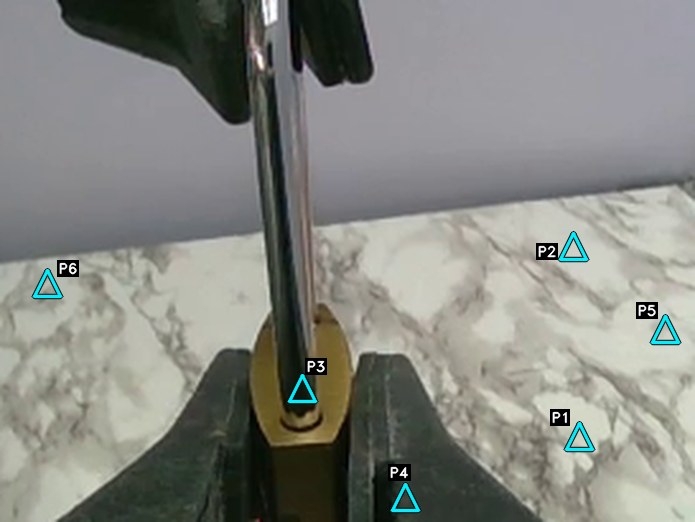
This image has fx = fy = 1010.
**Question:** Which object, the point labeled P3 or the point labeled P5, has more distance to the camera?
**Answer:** My answer is the point labeled P5.

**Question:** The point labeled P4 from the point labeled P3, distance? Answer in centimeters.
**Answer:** ~3.1 cm

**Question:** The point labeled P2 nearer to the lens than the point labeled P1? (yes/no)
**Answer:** no

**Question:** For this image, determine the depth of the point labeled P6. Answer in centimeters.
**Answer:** 73.2 cm or so.

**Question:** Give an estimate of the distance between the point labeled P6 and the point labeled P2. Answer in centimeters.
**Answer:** ~41.3 cm

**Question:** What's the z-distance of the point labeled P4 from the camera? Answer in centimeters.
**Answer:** About 8.9 cm.

